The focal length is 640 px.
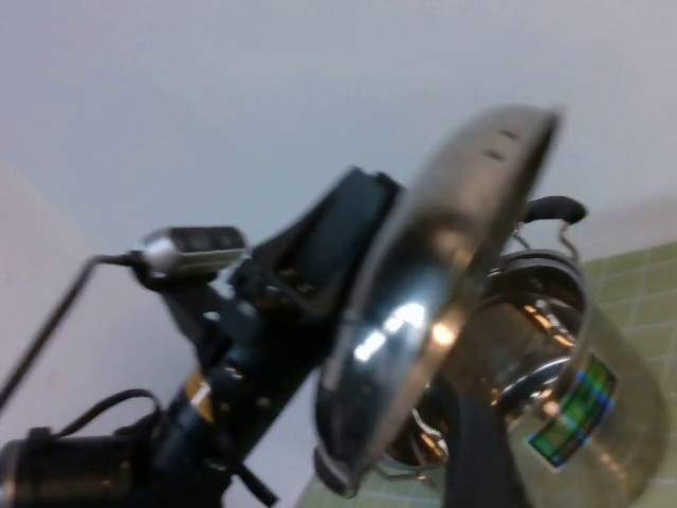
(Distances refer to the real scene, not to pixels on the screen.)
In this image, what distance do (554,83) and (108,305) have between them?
2.940 ft

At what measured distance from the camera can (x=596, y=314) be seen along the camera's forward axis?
1.524 feet

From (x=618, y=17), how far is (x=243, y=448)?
1.393 ft

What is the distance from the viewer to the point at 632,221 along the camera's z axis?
66.0cm

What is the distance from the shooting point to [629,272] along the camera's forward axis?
0.663 m

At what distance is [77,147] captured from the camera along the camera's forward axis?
1057 mm

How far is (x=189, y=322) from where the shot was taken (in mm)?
359

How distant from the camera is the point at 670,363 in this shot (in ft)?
1.793

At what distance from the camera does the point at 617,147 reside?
0.598 metres

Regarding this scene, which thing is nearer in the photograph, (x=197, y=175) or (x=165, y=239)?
(x=165, y=239)

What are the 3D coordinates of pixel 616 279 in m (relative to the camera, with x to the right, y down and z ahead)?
(0.290, 0.013, 0.670)

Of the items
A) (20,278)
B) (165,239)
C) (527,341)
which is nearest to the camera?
(165,239)

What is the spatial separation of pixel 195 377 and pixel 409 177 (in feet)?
1.521

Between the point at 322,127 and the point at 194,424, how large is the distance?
48.1 centimetres

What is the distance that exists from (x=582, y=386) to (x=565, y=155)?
276 mm

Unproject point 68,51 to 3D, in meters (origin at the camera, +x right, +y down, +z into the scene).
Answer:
(-0.358, -0.289, 0.864)

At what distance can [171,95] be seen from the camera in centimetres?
83.9

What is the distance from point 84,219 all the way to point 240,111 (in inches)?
23.15

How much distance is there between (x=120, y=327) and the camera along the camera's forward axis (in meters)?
1.197

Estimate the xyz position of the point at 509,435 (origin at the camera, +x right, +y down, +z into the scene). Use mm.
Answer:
(117, 114, 437)

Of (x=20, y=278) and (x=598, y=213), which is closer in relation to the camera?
(x=598, y=213)

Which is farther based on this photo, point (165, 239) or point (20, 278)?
point (20, 278)

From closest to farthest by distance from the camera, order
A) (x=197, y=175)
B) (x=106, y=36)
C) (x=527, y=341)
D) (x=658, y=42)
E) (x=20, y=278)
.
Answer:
1. (x=658, y=42)
2. (x=527, y=341)
3. (x=106, y=36)
4. (x=197, y=175)
5. (x=20, y=278)
